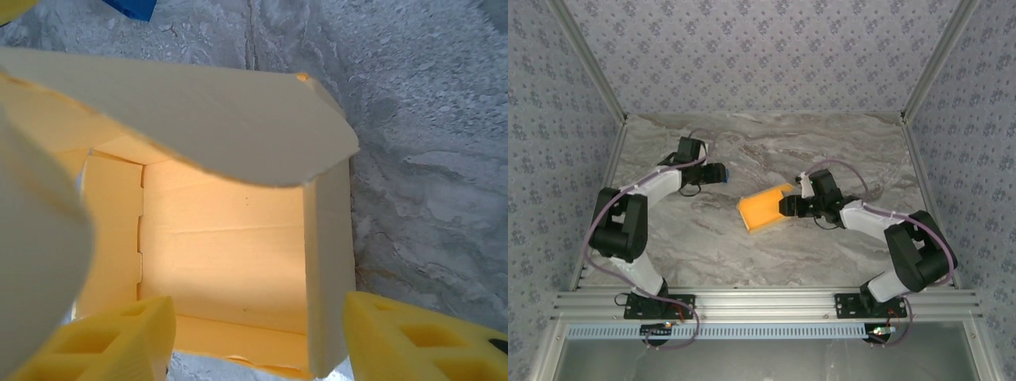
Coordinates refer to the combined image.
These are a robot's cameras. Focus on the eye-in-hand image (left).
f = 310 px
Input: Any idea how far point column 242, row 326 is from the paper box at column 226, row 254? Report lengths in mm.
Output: approx 38 millimetres
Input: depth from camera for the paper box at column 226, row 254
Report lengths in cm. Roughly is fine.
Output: 17 centimetres or so.
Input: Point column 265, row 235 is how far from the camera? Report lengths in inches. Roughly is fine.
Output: Looks like 6 inches.
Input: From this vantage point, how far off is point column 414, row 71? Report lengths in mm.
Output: About 130 millimetres from the camera.
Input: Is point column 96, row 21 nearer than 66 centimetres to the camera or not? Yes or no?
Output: yes
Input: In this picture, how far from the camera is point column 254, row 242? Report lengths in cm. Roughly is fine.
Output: Roughly 16 centimetres from the viewpoint.
